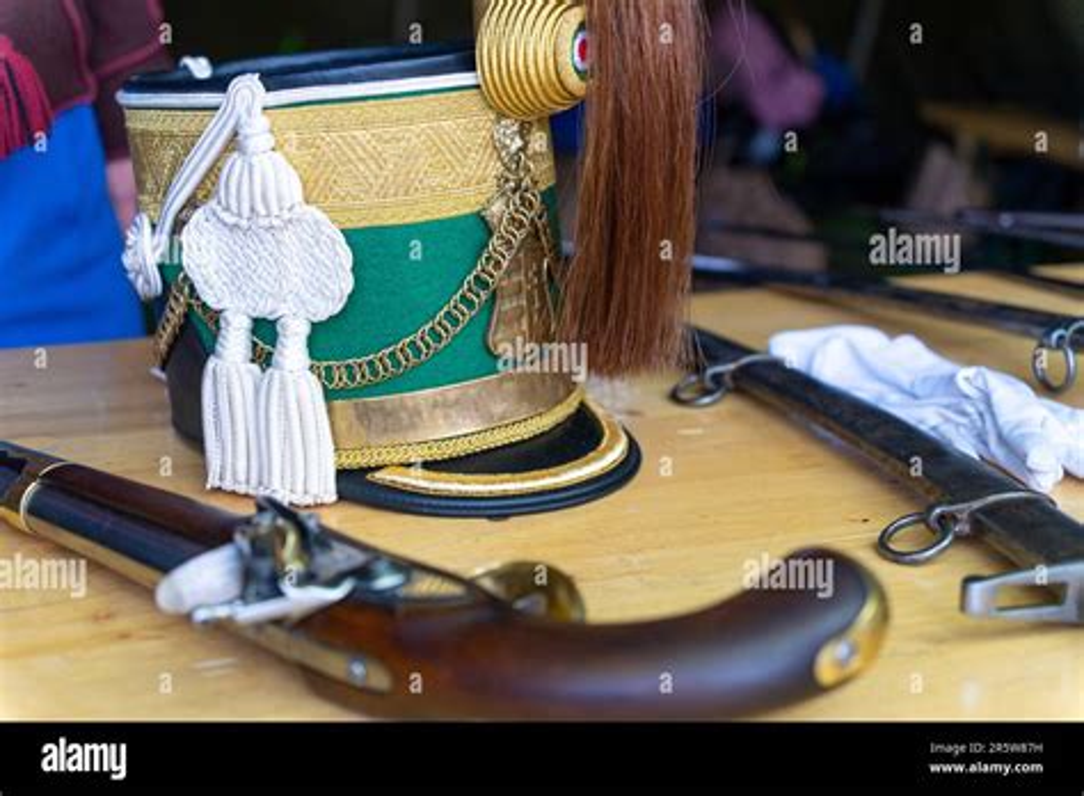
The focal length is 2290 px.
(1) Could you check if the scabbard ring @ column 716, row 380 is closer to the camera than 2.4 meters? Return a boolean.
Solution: true
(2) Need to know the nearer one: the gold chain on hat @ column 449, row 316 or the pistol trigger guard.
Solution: pistol trigger guard
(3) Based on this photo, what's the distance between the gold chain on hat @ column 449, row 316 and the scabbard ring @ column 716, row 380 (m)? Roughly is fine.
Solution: 0.24
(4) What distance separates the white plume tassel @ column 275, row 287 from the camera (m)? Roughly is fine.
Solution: 1.15
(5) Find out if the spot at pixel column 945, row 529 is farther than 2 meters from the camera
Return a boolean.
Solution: false
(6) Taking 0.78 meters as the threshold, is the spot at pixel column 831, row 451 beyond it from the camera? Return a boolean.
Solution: true
